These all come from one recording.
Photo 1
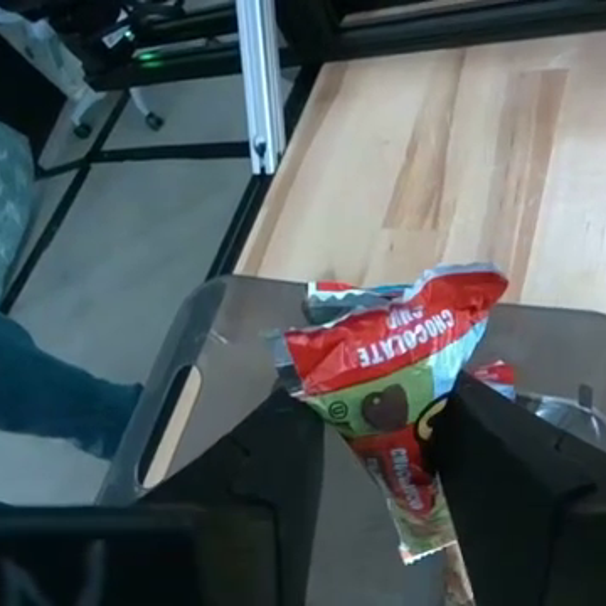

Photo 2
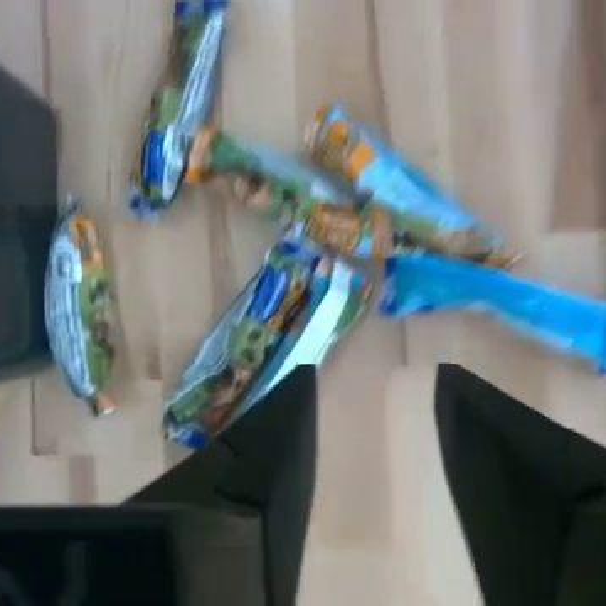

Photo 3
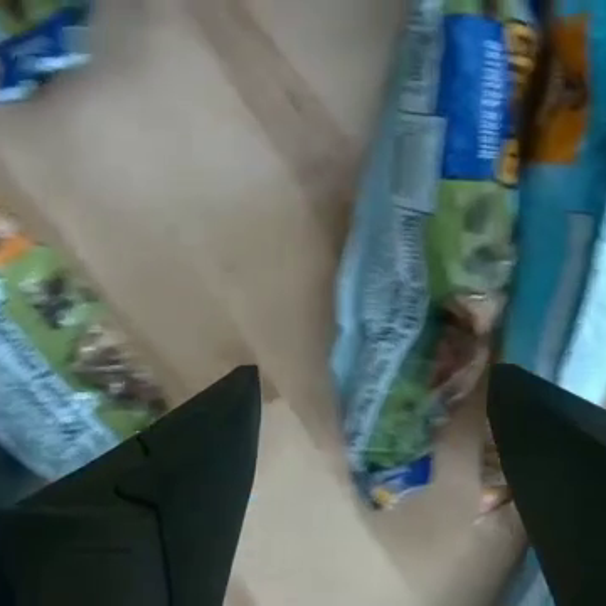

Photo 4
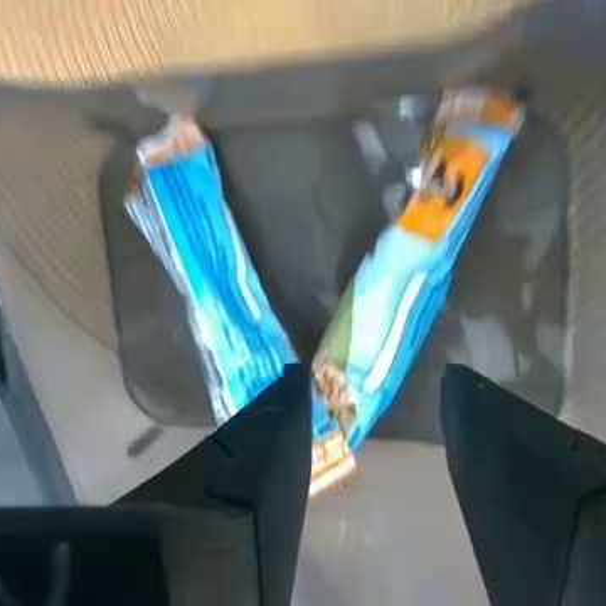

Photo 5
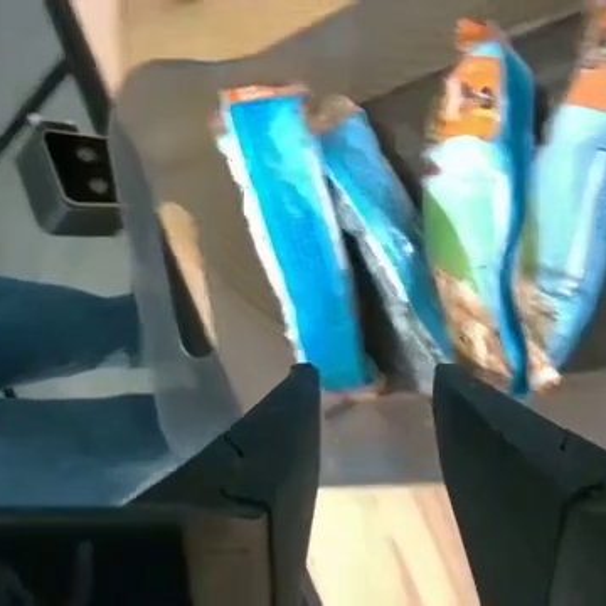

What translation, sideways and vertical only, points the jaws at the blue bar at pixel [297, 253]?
left: 2.4 cm, up: 0.3 cm
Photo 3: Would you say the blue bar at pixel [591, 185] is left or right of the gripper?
right
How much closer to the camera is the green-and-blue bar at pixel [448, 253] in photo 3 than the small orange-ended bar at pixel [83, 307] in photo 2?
20.0 cm
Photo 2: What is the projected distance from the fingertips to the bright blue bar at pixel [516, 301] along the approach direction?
15.5 cm
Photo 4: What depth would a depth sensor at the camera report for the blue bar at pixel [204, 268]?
18.0 cm
